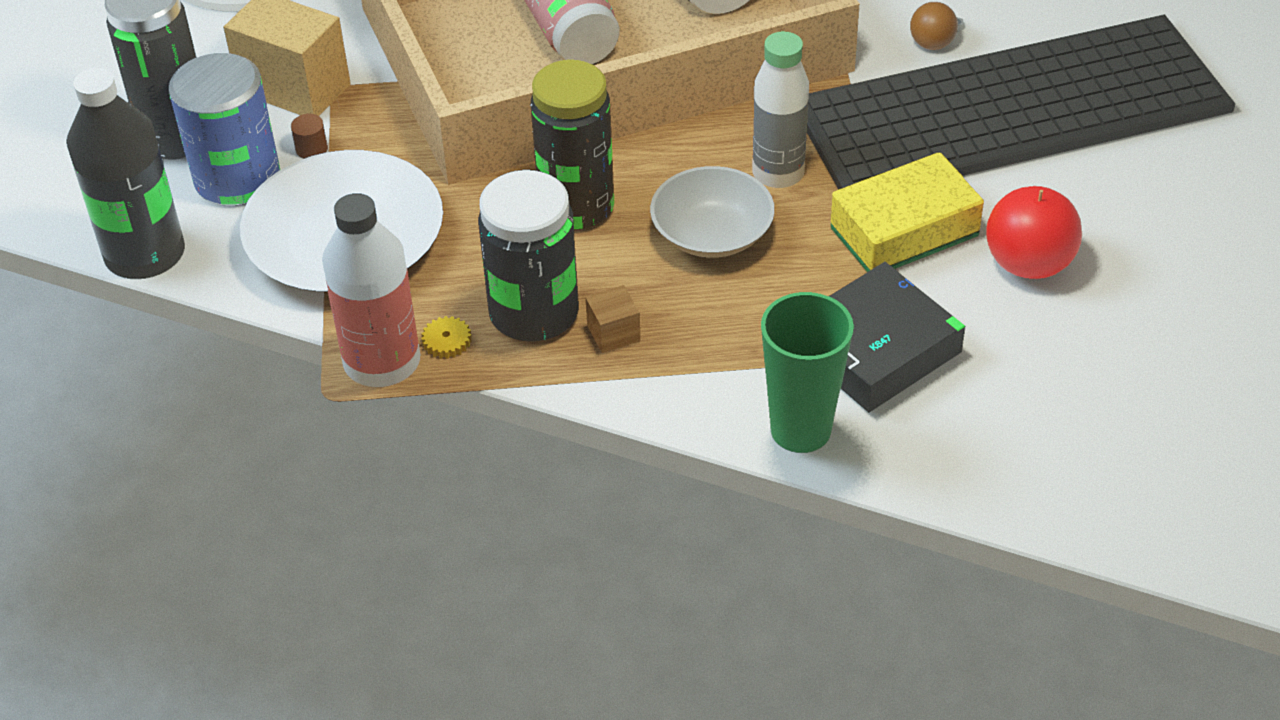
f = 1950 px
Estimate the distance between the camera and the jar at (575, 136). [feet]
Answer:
5.0
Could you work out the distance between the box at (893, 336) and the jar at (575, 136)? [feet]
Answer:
1.0
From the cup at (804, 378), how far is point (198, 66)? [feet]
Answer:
1.9
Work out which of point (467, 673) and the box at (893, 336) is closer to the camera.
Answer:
box at (893, 336)
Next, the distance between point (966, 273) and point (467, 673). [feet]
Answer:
3.3
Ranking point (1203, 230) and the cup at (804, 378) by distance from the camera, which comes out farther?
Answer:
point (1203, 230)
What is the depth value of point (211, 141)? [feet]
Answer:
5.2
